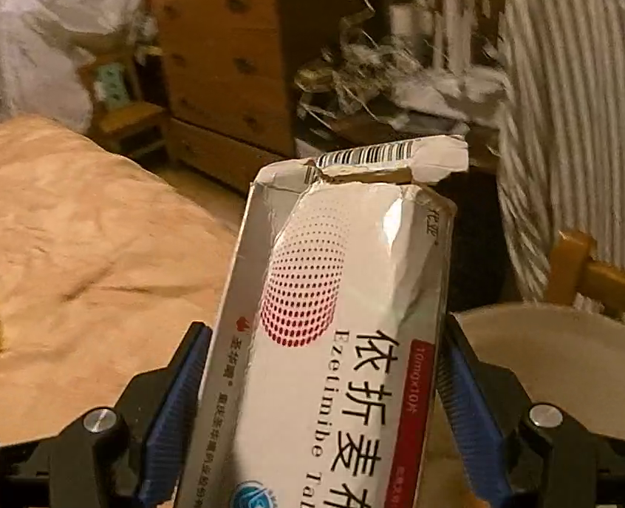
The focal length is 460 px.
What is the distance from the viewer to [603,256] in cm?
59.2

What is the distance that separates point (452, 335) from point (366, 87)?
3.305 ft

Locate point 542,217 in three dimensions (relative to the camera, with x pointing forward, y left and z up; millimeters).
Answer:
(668, -374, 54)

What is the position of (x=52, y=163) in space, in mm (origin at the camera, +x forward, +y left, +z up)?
(729, 486, 160)

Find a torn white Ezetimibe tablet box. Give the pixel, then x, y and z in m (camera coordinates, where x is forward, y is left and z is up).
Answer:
(321,383), at (0.089, -0.002, -0.026)

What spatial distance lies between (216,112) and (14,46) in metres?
0.984

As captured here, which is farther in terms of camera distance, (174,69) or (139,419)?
(174,69)

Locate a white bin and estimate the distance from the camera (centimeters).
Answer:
(617, 368), 28.0 centimeters

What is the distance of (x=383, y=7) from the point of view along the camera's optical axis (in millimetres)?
1129

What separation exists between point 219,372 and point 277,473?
0.027 meters

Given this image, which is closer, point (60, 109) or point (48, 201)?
point (48, 201)

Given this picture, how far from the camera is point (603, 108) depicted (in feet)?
1.718

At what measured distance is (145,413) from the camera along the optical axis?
0.080 meters

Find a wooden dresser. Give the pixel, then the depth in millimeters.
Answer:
(233,65), 1300 millimeters

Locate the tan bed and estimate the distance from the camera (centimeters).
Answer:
(26, 235), 53.8 centimeters

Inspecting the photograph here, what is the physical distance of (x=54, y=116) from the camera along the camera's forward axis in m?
1.656

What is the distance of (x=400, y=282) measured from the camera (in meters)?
0.095

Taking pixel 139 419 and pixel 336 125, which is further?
pixel 336 125

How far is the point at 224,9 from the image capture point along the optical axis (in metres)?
1.194

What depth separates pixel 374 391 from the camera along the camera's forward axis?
0.086 meters
